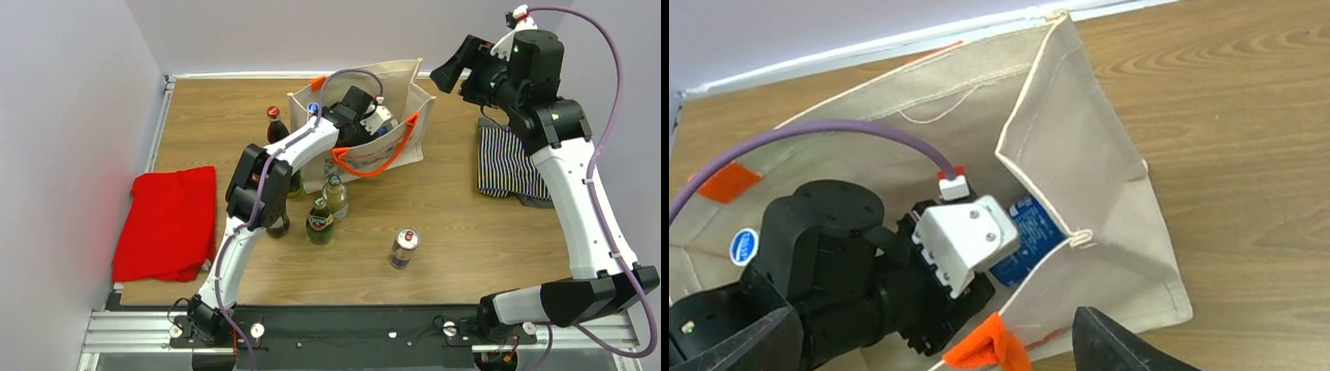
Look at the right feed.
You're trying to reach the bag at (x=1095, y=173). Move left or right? Right.
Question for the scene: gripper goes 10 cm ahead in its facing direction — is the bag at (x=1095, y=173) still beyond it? Yes.
